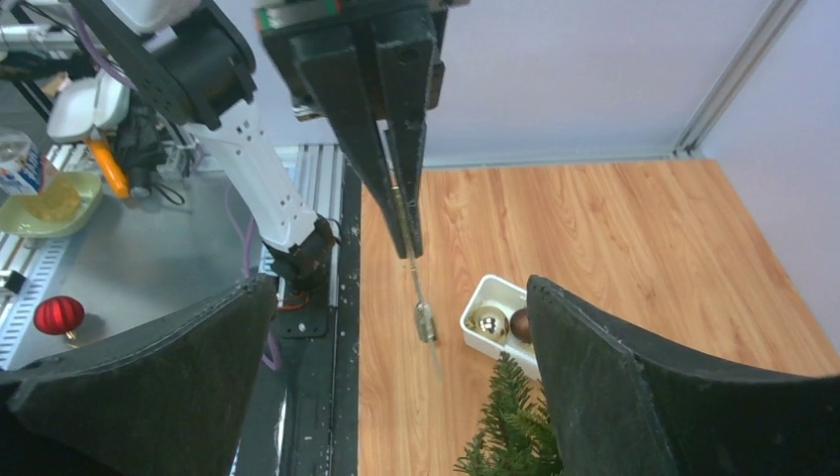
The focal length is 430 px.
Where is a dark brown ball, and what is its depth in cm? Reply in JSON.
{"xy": [517, 317], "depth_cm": 61.2}
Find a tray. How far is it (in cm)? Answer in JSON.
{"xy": [497, 293], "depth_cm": 63.6}
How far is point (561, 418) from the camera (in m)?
0.117
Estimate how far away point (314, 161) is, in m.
0.840
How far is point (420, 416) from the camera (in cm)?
57.2
